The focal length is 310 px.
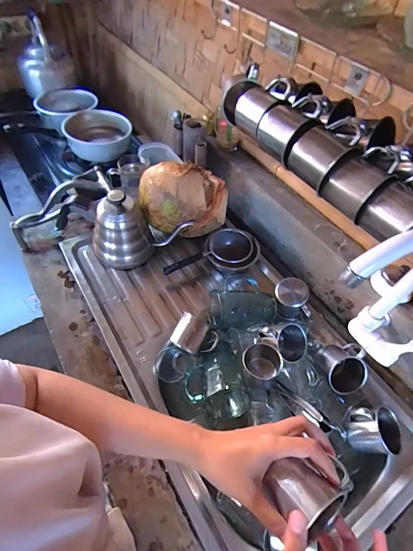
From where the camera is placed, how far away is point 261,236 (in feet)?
2.541

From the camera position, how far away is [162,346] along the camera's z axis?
599mm

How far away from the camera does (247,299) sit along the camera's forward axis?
61.7 centimetres

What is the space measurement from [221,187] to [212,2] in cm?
32.0

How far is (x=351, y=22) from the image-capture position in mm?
428

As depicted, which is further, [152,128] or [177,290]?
[152,128]

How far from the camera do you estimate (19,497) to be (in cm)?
17.1

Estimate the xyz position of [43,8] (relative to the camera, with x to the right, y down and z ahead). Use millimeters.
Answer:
(-654, -1066, 1240)

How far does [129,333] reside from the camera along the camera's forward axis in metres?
0.601

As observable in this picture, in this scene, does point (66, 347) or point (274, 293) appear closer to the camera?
point (66, 347)

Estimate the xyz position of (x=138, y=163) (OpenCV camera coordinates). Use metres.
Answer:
(-0.173, -0.285, 0.791)

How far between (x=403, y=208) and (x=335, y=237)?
327 mm

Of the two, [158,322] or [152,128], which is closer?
[158,322]

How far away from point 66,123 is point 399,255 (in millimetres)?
1001

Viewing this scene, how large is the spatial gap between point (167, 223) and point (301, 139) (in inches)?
14.27

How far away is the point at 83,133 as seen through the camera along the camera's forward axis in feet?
3.228

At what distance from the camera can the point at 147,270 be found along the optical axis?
0.724 meters

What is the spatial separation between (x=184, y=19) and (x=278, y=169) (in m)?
0.555

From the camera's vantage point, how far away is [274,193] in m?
0.735

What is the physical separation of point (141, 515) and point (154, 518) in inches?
0.72

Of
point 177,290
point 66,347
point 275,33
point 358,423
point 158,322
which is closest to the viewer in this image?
point 275,33

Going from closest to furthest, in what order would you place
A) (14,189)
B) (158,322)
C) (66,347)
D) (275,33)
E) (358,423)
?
(275,33) < (358,423) < (66,347) < (158,322) < (14,189)

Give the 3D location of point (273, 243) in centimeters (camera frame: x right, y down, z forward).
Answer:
(16.2, -7.8, 74.9)
